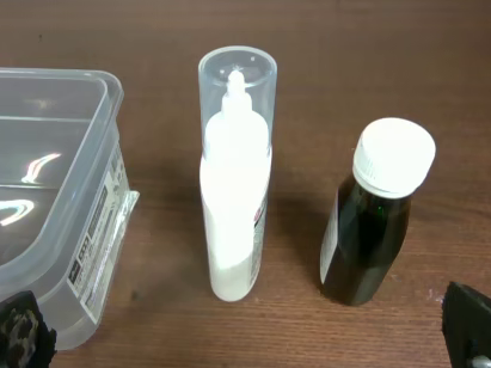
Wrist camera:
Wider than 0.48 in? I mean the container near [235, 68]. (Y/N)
Y
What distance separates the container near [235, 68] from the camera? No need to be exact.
The container near [235, 68] sits about 6 in away.
